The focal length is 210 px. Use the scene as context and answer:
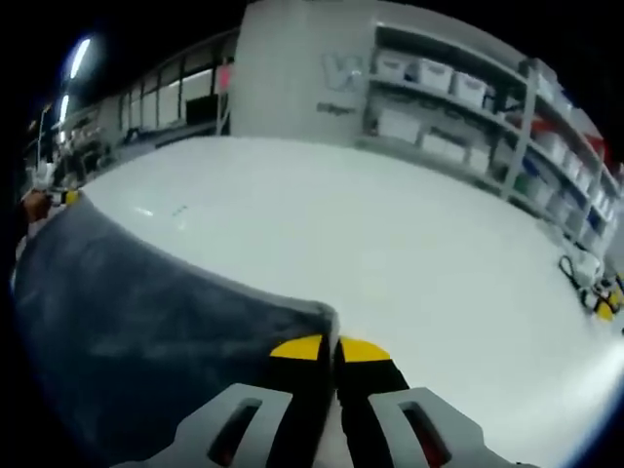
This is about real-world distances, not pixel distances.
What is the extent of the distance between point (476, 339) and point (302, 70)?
2670 millimetres

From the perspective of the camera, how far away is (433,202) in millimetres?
346

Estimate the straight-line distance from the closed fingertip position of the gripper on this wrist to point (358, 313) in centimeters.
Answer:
1.7

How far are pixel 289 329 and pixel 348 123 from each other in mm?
2390

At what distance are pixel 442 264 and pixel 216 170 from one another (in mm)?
414

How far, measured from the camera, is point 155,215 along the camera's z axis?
7.97 inches

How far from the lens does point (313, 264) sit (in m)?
0.173

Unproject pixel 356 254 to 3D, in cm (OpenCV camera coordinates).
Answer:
(2.9, 1.0, 19.1)

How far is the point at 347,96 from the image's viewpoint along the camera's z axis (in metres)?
1.847

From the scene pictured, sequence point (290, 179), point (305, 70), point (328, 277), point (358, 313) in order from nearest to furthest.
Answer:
point (358, 313), point (328, 277), point (290, 179), point (305, 70)

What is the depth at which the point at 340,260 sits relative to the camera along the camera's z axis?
0.595 ft

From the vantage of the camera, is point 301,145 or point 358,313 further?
point 301,145

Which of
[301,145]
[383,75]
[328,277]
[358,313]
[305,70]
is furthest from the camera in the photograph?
[305,70]

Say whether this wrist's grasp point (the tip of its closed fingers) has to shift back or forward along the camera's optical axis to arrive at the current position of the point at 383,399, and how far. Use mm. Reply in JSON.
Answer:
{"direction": "back", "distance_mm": 71}

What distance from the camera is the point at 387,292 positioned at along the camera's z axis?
157mm

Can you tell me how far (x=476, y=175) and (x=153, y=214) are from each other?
2140 mm

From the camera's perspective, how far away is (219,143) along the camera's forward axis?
60.6 centimetres

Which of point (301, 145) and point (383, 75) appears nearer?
point (301, 145)

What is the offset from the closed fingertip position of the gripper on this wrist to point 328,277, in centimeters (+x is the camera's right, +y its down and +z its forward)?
(-0.9, -2.9, 3.6)

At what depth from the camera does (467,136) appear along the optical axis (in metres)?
1.675

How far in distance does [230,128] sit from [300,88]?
43.48 inches

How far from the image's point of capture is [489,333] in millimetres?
124

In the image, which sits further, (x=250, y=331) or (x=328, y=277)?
(x=328, y=277)

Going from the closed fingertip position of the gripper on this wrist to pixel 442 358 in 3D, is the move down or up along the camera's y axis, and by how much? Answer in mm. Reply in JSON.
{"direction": "down", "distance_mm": 23}

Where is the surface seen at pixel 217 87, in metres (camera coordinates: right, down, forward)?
(-1.856, -2.697, 2.403)

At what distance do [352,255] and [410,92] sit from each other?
2.346 m

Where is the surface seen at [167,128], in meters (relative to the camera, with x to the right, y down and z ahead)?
(-1.672, -1.221, 1.423)
